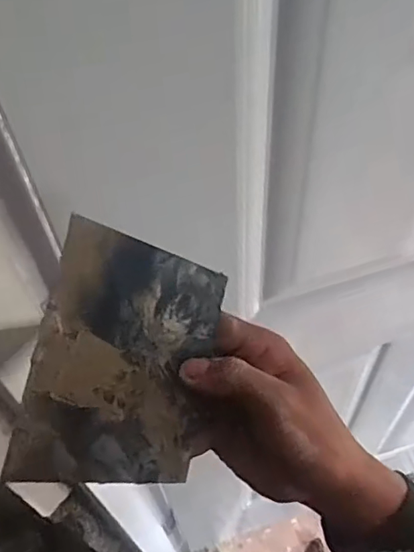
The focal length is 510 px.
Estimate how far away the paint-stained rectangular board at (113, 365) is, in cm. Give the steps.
Opposite edges: (136, 238), (72, 484)
True span ≈ 14.6 cm
Span in pixels = √((136 − 72)² + (484 − 238)²) = 254 px
Depth = focal length × true span / span in pixels = 510 × 14.6 / 254 = 29.3 cm
